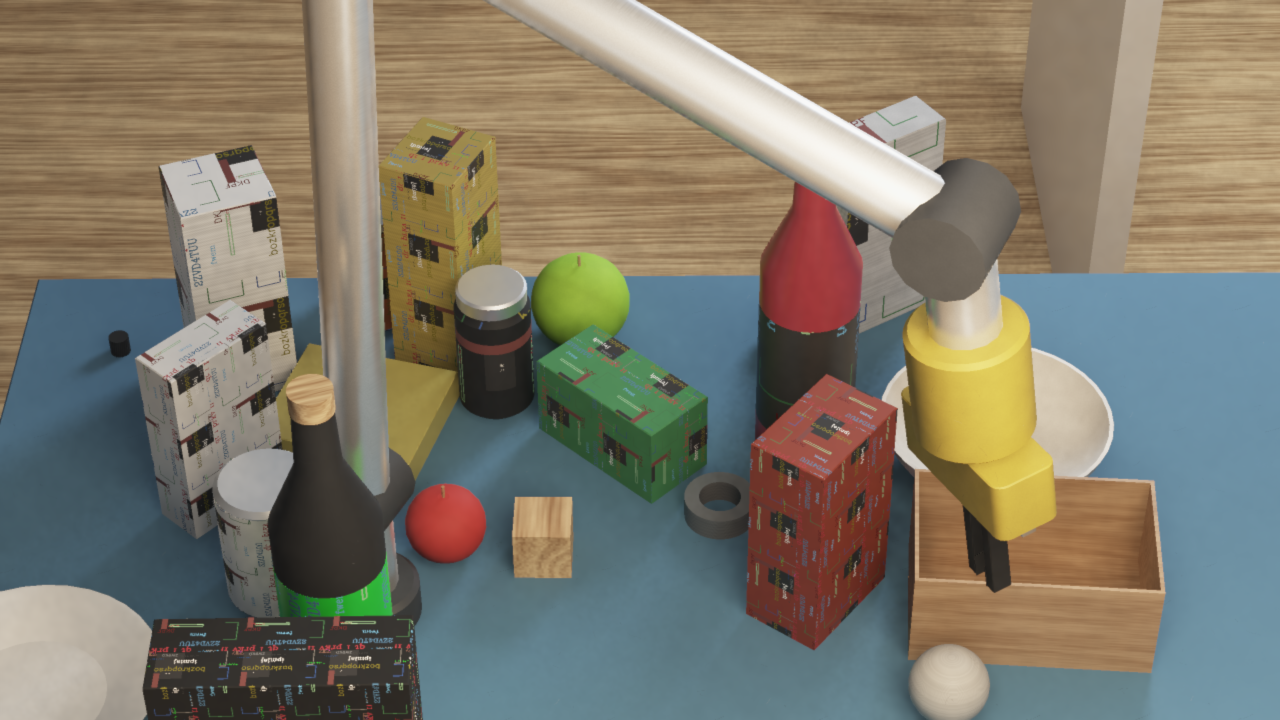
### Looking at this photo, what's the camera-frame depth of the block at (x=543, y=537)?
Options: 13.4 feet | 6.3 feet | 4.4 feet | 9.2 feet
6.3 feet

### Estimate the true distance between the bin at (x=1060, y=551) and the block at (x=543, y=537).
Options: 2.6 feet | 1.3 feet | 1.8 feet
1.3 feet

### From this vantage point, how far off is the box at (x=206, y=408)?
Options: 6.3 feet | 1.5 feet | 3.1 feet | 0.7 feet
6.3 feet

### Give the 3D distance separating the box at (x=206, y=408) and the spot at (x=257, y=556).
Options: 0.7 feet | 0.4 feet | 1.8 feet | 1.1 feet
0.4 feet

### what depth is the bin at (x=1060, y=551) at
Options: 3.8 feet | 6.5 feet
6.5 feet

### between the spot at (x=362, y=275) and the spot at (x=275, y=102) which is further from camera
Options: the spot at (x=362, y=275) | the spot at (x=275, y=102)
the spot at (x=275, y=102)

